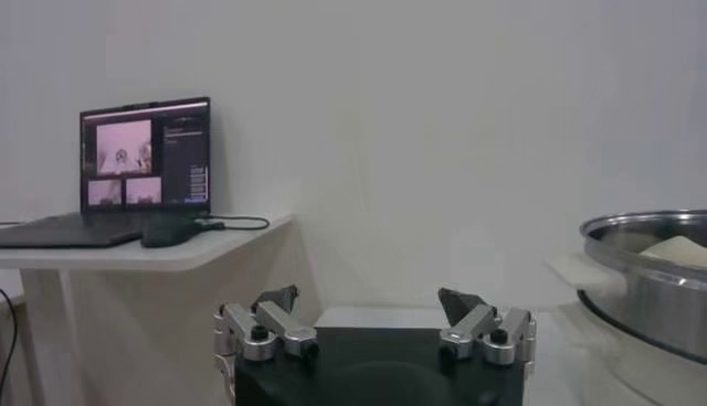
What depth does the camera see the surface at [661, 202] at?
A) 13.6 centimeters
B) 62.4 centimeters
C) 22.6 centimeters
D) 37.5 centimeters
B) 62.4 centimeters
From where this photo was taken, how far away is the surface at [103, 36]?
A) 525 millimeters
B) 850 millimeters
B) 850 millimeters
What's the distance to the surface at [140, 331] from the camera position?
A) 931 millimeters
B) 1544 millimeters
A) 931 millimeters
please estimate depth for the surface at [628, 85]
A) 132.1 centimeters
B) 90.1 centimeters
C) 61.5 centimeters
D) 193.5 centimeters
C) 61.5 centimeters
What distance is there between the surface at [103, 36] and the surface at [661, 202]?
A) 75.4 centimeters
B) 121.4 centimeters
B) 121.4 centimeters
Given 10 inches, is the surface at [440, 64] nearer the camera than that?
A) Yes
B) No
B) No
